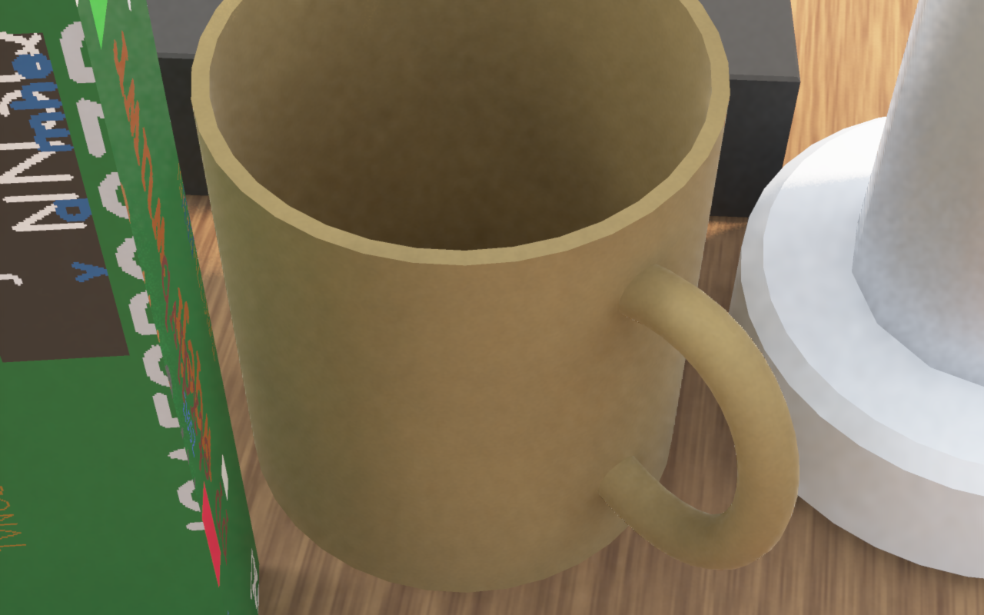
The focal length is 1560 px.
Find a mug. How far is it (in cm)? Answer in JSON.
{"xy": [490, 351], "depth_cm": 24.9}
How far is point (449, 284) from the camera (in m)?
0.236
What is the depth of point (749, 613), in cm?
30.4
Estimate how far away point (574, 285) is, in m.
0.242
